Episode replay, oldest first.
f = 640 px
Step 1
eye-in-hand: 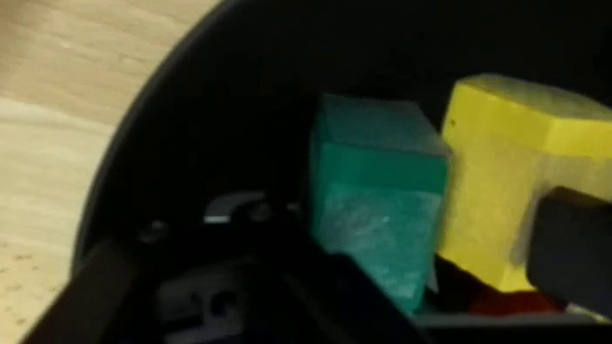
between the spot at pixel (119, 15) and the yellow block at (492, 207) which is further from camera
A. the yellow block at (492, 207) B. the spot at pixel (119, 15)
B
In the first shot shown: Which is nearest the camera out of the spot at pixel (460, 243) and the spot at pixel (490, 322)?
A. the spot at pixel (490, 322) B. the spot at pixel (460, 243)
A
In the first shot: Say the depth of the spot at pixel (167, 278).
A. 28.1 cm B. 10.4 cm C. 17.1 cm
B
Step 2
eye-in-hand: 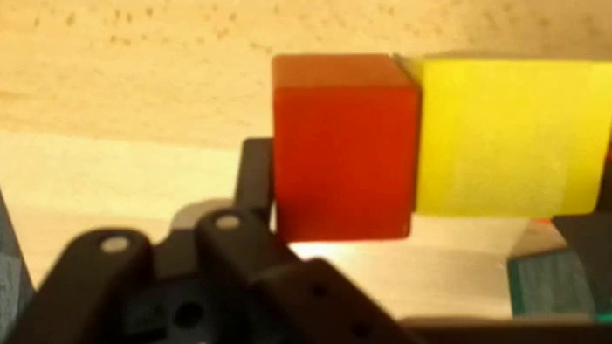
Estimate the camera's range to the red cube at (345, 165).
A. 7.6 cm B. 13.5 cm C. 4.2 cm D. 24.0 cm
B
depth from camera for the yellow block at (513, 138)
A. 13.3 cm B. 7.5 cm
A
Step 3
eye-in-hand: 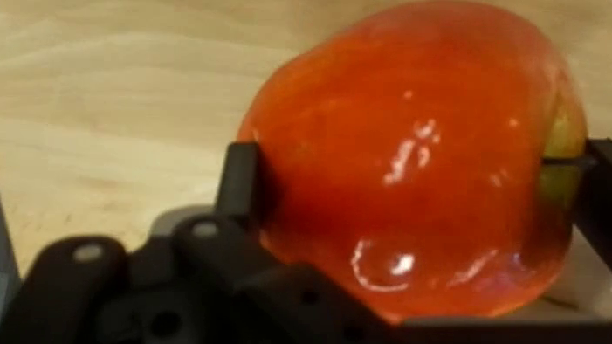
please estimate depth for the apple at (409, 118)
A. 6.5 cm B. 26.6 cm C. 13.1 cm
C
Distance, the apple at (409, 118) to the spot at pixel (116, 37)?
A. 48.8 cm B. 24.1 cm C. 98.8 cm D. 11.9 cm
D
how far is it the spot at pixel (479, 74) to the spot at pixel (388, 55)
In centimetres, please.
2.0 cm
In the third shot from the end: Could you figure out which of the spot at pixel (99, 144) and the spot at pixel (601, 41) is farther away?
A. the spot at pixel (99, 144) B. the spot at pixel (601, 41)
A
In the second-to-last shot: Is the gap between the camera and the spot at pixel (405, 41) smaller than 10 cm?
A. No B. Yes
A
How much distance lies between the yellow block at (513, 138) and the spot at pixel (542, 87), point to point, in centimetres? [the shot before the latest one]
1.2 cm
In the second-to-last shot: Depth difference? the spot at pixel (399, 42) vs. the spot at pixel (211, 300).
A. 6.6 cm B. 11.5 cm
B
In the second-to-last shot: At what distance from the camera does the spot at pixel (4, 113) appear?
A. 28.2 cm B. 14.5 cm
A
